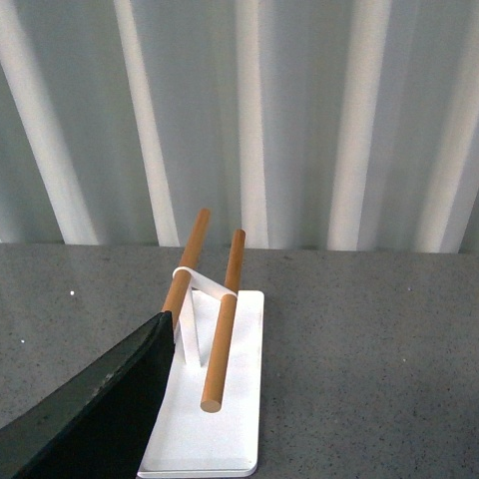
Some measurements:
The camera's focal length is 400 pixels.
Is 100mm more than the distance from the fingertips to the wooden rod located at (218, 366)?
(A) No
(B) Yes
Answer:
(A)
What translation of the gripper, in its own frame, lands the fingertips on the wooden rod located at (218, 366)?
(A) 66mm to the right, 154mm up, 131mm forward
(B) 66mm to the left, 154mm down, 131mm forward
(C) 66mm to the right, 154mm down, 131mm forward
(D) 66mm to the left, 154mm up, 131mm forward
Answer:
(B)
